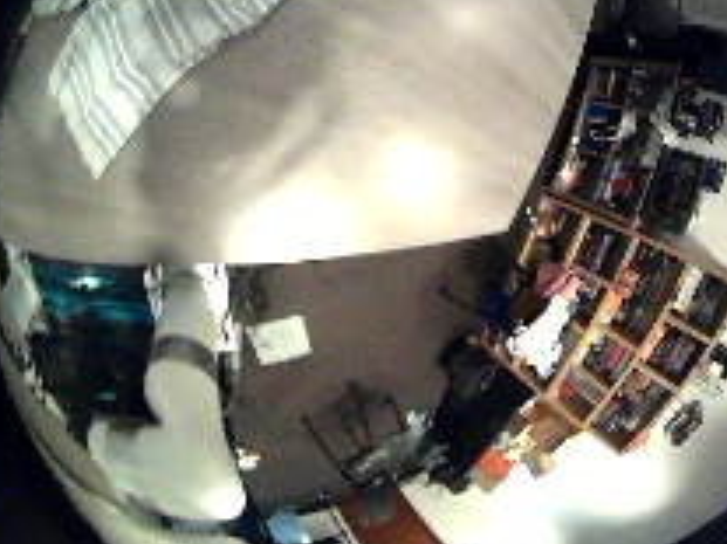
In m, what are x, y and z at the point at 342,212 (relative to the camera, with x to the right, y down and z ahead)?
(-0.029, -0.076, 0.345)

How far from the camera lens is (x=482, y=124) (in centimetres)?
33.3

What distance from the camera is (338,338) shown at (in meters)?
1.626

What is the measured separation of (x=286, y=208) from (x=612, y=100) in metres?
2.263

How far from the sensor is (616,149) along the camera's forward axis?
1049 millimetres

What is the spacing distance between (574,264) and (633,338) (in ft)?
2.265

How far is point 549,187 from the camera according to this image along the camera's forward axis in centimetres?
157.2

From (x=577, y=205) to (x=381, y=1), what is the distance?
194.7 centimetres

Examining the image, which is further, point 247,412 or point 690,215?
point 247,412

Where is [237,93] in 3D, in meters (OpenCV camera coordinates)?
(-0.143, -0.168, 0.230)

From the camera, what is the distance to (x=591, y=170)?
136.4cm

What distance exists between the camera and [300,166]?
29.5 centimetres

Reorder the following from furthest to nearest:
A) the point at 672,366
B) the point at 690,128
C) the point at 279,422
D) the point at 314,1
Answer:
the point at 279,422
the point at 672,366
the point at 690,128
the point at 314,1

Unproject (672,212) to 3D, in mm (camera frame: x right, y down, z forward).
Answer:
(1761, -247, 804)

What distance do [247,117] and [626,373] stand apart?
2.148 metres

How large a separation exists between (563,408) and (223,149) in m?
2.389

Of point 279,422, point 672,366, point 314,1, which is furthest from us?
point 279,422

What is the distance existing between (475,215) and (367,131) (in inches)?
9.96

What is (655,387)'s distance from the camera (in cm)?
102.9

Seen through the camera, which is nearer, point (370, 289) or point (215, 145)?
point (215, 145)

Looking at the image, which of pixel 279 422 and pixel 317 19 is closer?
pixel 317 19

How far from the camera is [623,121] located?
940 millimetres

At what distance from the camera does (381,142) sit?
307 millimetres
